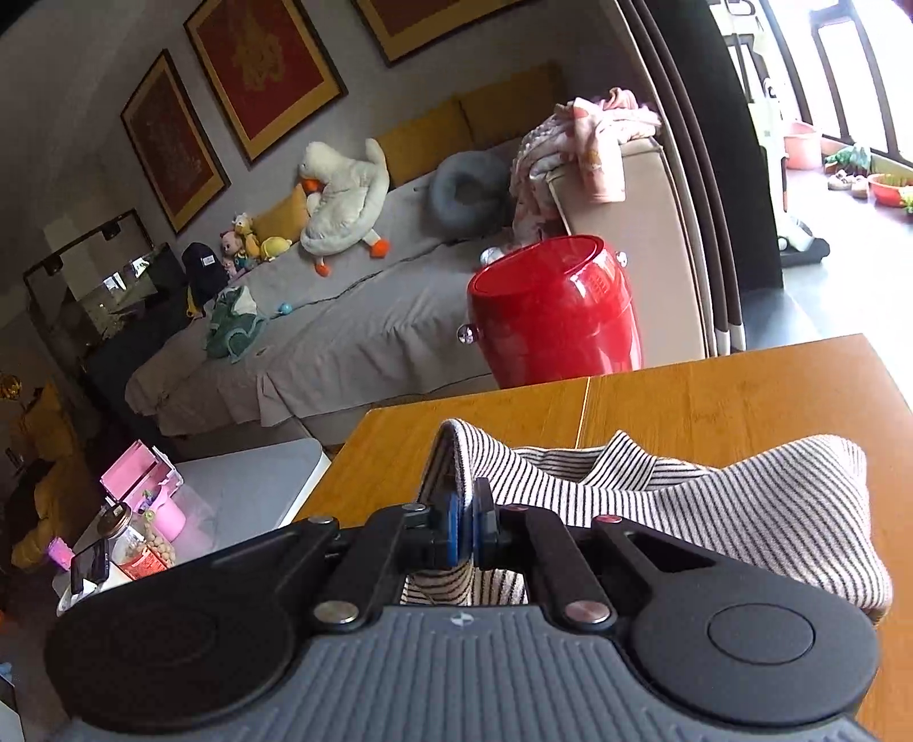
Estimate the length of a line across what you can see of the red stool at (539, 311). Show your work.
Actual span ≈ 24.6 cm
Endpoints: (469, 322), (631, 299)
Span in pixels = √((631 − 469)² + (322 − 299)²) = 164 px
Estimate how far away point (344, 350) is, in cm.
116.2
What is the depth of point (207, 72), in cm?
147.7
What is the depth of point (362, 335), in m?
1.132
